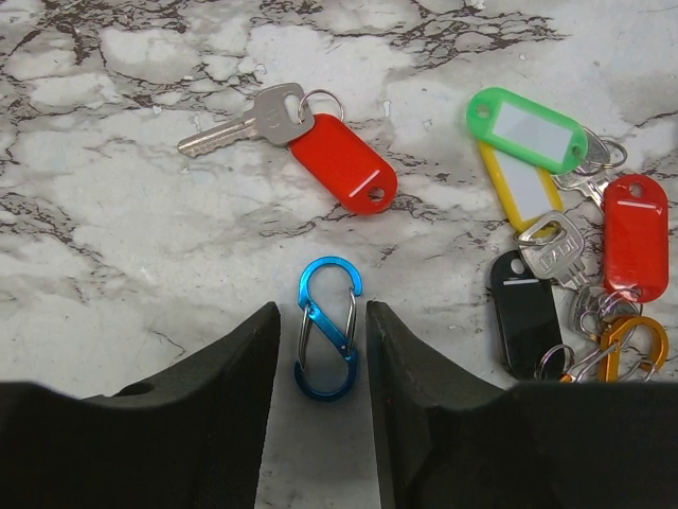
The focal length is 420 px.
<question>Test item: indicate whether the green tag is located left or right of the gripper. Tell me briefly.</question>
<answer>Right!</answer>
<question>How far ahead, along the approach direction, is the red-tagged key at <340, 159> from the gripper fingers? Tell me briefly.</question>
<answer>Still 4 cm.</answer>
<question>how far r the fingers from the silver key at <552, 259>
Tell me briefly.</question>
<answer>It measures 9 cm.</answer>
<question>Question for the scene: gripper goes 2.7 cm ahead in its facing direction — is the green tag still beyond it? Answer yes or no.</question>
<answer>yes</answer>
